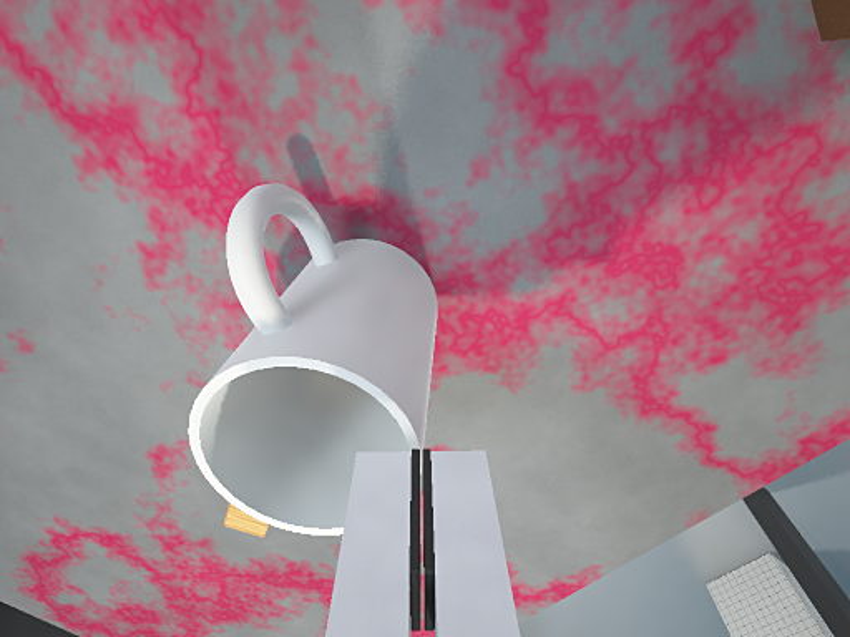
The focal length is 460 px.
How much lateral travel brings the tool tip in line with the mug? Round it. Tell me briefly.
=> About 5 centimetres to the left, I think.
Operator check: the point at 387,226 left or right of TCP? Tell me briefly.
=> Pretty sure it's left.
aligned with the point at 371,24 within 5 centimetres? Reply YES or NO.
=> NO.
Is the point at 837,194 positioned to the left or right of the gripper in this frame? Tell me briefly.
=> The point at 837,194? right.
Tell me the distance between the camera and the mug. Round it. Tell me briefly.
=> The depth is 19 centimetres.
